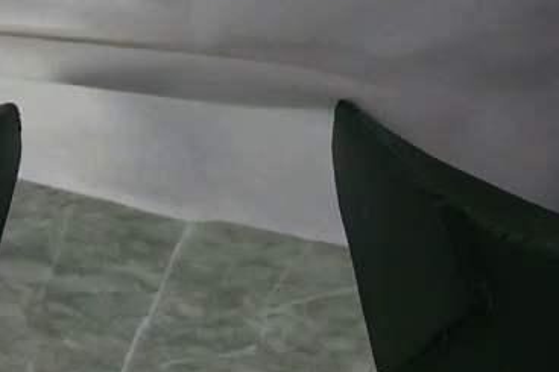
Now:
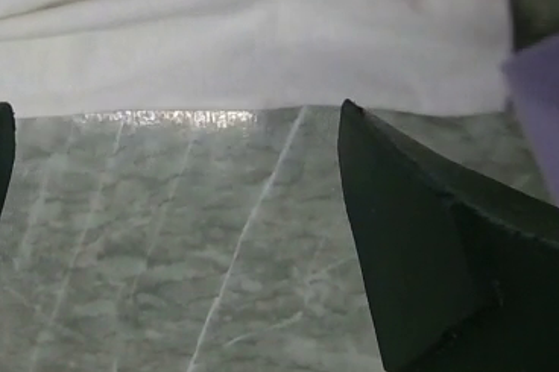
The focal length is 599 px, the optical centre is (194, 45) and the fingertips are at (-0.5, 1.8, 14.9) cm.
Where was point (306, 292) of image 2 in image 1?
[262, 326]
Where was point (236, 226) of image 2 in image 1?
[165, 243]
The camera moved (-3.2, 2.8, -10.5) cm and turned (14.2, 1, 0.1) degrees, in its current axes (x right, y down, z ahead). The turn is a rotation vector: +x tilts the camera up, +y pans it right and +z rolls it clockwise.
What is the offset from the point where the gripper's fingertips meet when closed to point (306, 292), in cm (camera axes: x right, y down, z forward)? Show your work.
Match in image 1: (262, 326)
Lens distortion: small
With the camera's turn undone = (262, 326) rotated by (-14.2, -1, -0.1) degrees = (263, 535)
Parallax in y = 535 - 292 = 243 px
Pixels from centre = 535 - 45 = 490 px
Depth = (focal length * move down - pixels from centre * move ahead) / parallax = (599 * 2.8 - 490 * (-10.5)) / 243 = (1677.2 - (-5145)) / 243 = 6822.2 / 243 = 28.1 cm
Right of the camera = (x - centre x) * depth / focal length = (306 - 194) * 28.1 / 599 = 5.3 cm
Down from the camera = (y - centre y) * depth / focal length = (292 - 45) * 28.1 / 599 = 11.6 cm
Offset = (right, down, depth) - fingertips = (5.3, 11.6, 28.1) - (-0.5, 1.8, 14.9) = (5.8, 9.8, 13.2) cm
Between the fingers? no
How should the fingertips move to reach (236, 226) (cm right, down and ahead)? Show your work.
Match in image 1: (165, 243)
Lens distortion: small
With the camera's turn undone = (165, 243) rotated by (-14.2, -1, -0.1) degrees = (151, 427)
Parallax in y = 427 - 226 = 201 px
Pixels from centre = 427 - 45 = 382 px
Depth = (focal length * move down - pixels from centre * move ahead) / parallax = (599 * 2.8 - 382 * (-10.5)) / 201 = (1677.2 - (-4011)) / 201 = 5688.2 / 201 = 28.3 cm
Right of the camera = (x - centre x) * depth / focal length = (236 - 194) * 28.3 / 599 = 2.0 cm
Down from the camera = (y - centre y) * depth / focal length = (226 - 45) * 28.3 / 599 = 8.6 cm
Offset = (right, down, depth) - fingertips = (2.0, 8.6, 28.3) - (-0.5, 1.8, 14.9) = (2.5, 6.8, 13.4) cm
Between the fingers? no
